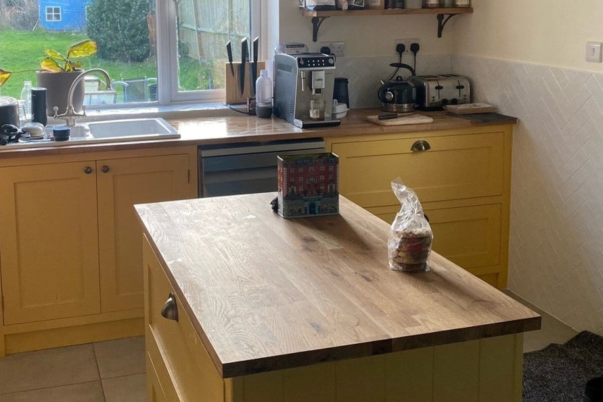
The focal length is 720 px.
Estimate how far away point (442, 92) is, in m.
3.807
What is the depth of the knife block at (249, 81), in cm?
380.1
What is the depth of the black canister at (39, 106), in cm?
331.8
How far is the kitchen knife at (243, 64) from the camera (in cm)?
374.3
